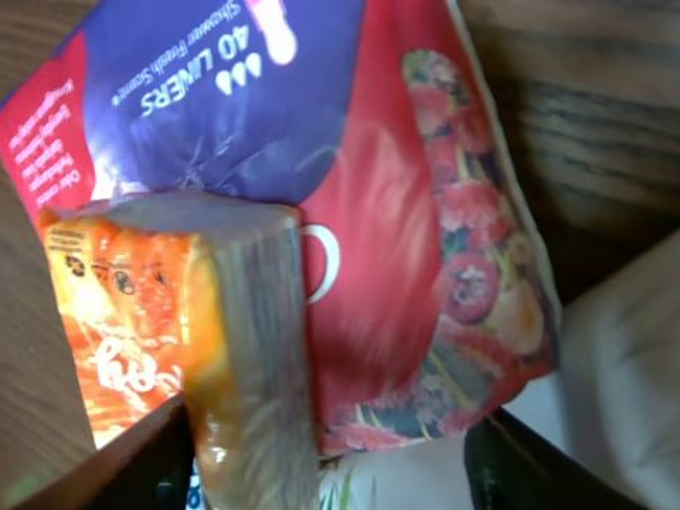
(1) Is the packet @ column 177, row 262 less than 2 cm from the gripper's fingertips?
Solution: no
